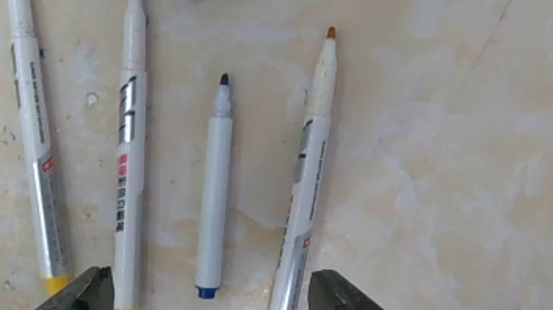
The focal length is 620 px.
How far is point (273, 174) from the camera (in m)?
0.24
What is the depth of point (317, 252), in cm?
24.8
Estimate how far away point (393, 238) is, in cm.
24.7
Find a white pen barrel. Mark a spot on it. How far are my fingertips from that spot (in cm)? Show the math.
Where the fingertips would meet: at (213, 279), depth: about 14.9 cm
White pen barrel: at (220, 127), depth: about 23.4 cm
Ahead = object depth - fingertip depth = 23.4 - 14.9 = 8.5 cm
Right of the fingertips: about 0.1 cm
Down from the fingertips: about -4.6 cm
Distance = sqrt(ahead^2 + right^2 + down^2) = sqrt(8.5^2 + 0.1^2 + (-4.6)^2) = 9.7 cm
